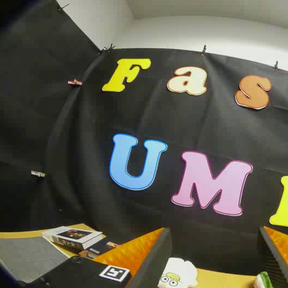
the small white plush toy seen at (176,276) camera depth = 43.7 centimetres
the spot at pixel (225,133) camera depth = 82.4 centimetres
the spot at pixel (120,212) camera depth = 90.8 centimetres
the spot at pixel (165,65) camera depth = 108.9 centimetres
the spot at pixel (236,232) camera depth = 67.0 centimetres
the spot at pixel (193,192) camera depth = 80.2 centimetres
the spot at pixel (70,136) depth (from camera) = 112.8 centimetres
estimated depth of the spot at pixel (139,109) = 103.3 centimetres
